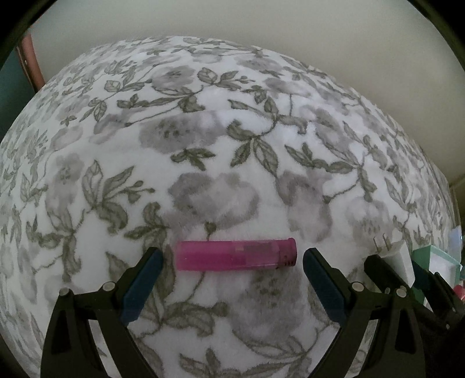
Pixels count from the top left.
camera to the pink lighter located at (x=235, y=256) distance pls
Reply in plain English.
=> Looking through the camera, the pink lighter located at (x=235, y=256) is about 4.3 in away.
